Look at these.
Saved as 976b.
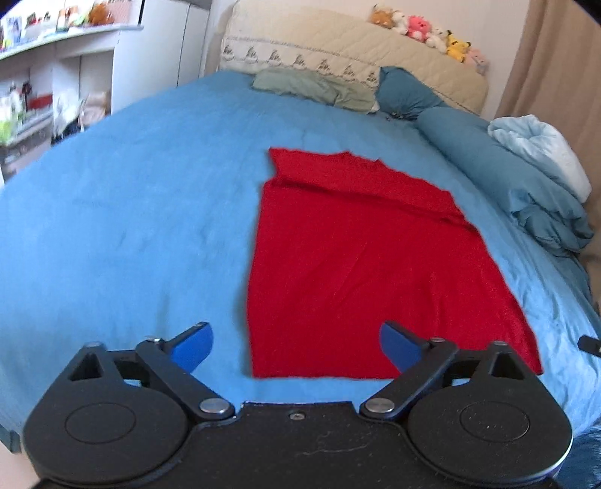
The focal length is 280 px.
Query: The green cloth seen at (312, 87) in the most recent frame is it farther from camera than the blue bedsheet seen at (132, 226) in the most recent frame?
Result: Yes
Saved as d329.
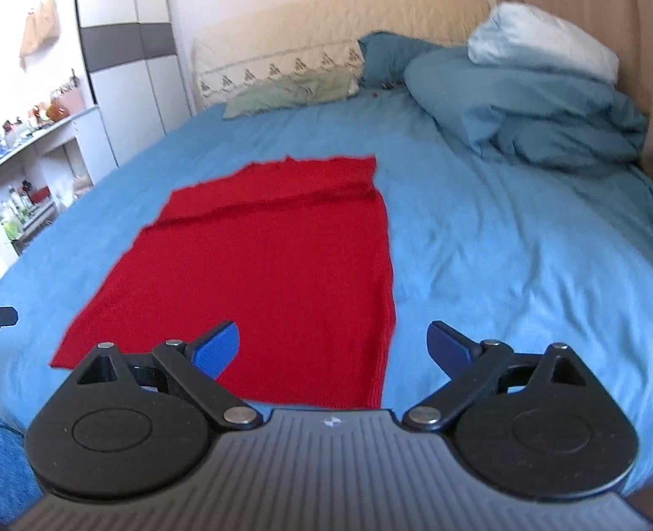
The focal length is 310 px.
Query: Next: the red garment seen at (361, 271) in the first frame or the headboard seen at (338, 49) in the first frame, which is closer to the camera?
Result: The red garment
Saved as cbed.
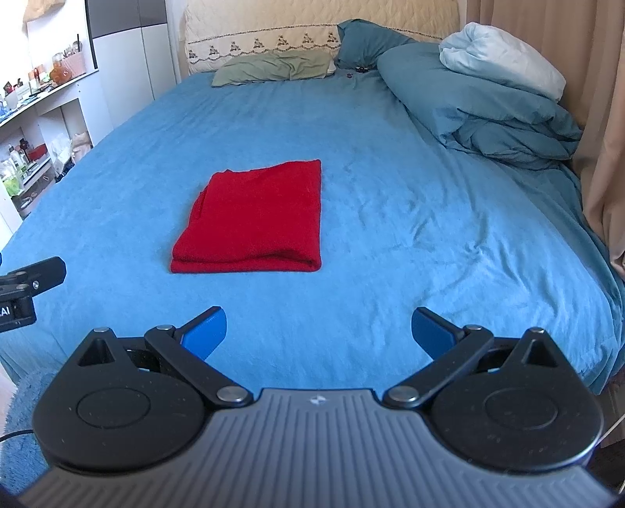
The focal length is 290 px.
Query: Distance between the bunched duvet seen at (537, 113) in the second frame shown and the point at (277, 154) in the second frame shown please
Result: Around 25.9 inches
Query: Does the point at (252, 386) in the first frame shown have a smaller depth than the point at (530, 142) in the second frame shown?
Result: Yes
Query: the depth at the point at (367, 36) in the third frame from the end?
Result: Around 49.2 inches
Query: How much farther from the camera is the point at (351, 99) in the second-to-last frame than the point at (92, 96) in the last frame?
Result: 18.2 inches
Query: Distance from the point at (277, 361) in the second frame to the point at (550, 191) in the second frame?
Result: Around 20.3 inches
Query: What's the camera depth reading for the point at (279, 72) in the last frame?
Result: Around 51.4 inches
